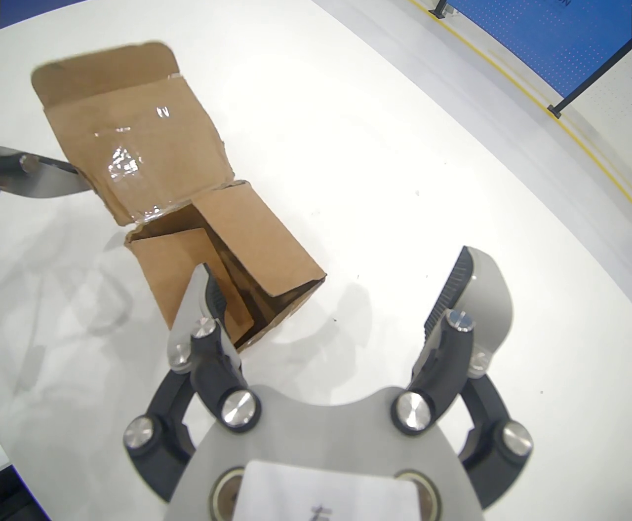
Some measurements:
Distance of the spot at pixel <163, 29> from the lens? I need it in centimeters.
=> 29.1 centimeters from the camera.
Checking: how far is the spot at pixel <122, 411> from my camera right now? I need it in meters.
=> Looks like 0.143 meters.
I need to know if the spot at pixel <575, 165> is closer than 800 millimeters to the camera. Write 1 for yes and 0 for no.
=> 0
